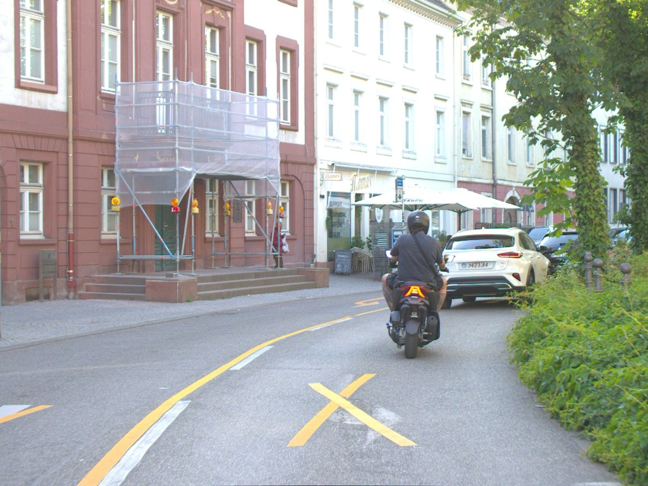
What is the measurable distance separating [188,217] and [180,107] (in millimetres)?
4559

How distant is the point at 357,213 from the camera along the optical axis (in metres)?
47.5

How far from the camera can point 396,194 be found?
50386 mm

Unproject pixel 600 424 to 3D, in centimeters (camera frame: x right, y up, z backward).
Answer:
(190, -124, -957)

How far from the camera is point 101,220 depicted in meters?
31.6

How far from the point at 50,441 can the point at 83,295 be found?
21.2 meters

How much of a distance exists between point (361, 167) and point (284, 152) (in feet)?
33.2

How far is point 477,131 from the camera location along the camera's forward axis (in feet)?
197

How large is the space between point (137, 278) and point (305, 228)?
12.4 m

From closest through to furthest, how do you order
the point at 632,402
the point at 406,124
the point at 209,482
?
1. the point at 209,482
2. the point at 632,402
3. the point at 406,124

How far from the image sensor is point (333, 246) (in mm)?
44805

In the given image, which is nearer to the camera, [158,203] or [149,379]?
[149,379]

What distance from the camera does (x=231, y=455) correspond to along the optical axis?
30.4 ft

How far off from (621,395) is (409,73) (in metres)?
42.9

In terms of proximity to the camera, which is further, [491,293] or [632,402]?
[491,293]

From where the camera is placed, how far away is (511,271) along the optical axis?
25.0 meters

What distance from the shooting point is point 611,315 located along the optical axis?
39.0 feet

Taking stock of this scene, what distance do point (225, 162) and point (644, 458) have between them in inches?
1140

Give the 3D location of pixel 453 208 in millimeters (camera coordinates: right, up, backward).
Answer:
(4373, 1146, -46708)

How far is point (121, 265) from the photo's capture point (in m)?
32.4

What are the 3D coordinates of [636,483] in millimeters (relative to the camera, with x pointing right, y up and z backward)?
(1736, -1326, -7704)

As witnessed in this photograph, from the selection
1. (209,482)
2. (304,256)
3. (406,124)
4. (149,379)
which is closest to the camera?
(209,482)

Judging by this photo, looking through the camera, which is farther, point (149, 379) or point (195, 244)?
point (195, 244)
